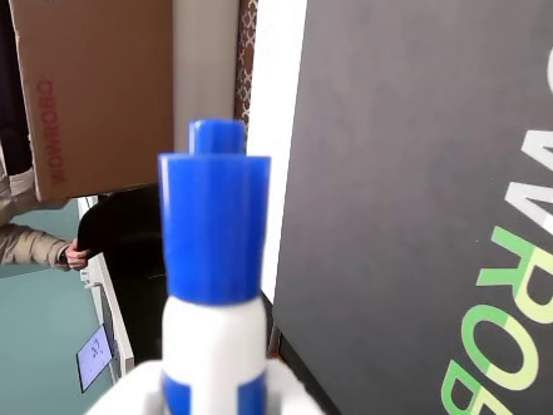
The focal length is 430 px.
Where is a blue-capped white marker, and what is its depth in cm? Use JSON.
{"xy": [215, 187], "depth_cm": 7.9}
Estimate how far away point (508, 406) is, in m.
0.204
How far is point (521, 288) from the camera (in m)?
0.192
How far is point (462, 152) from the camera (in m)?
0.210
